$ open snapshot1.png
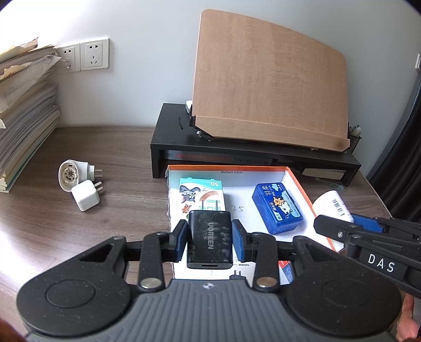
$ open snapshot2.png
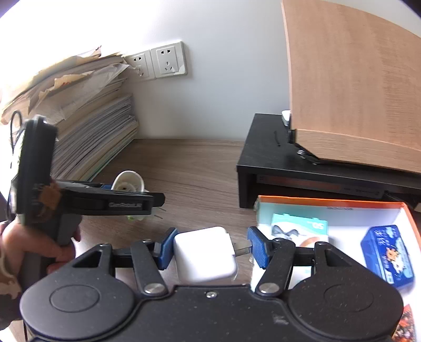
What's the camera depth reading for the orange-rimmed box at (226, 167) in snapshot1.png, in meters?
0.340 metres

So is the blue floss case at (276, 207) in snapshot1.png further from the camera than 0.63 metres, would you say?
No

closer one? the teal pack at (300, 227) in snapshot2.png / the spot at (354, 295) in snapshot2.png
The spot at (354, 295) in snapshot2.png

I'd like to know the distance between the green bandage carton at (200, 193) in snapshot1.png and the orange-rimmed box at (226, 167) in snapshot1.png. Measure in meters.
0.070 metres

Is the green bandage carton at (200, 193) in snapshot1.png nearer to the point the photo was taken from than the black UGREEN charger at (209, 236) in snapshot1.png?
No

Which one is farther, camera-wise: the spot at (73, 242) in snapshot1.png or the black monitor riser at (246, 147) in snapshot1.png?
The black monitor riser at (246, 147) in snapshot1.png

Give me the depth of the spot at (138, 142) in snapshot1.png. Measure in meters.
0.443 metres

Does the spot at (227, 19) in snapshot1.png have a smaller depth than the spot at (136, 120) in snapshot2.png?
Yes

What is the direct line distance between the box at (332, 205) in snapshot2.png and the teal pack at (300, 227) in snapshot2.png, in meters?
0.055 metres

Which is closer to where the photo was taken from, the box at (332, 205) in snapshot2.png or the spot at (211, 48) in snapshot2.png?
The box at (332, 205) in snapshot2.png

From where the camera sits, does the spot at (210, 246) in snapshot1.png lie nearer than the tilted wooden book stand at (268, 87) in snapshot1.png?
Yes

